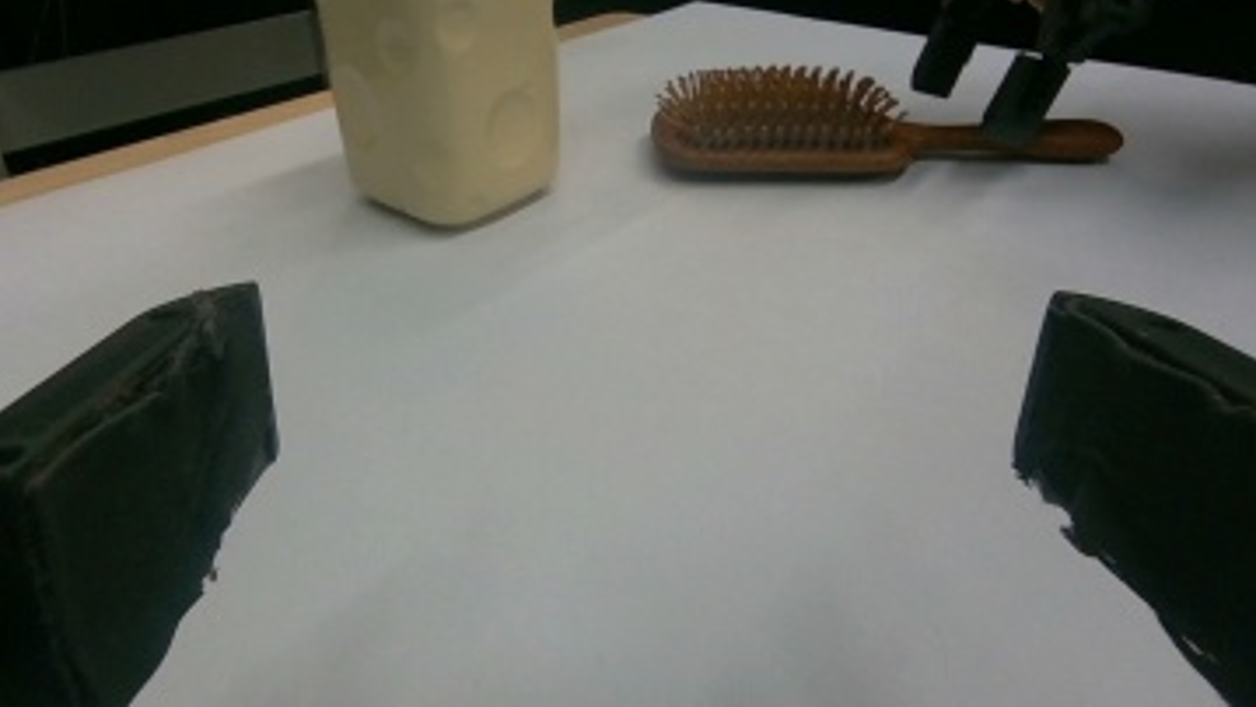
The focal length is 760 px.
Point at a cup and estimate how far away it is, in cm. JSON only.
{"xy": [432, 1], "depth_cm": 28.1}
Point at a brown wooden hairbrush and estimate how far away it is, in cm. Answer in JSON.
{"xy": [767, 120], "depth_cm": 37.4}
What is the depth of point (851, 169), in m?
0.368
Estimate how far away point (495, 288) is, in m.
0.298
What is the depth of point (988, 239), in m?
0.326
